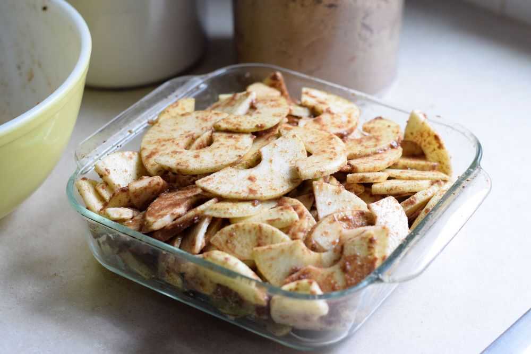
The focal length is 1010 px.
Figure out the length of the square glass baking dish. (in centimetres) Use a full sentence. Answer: Based on the photo, the length of the square glass baking dish is estimated at 24.0 centimeters.
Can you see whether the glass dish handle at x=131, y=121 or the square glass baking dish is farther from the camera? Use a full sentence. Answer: In terms of distance to the camera, between the glass dish handle at x=131, y=121 and the square glass baking dish the larger belongs to the glass dish handle.
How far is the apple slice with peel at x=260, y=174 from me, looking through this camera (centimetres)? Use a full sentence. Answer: The apple slice with peel at x=260, y=174 has a depth from the camera of 64.7 centimeters.
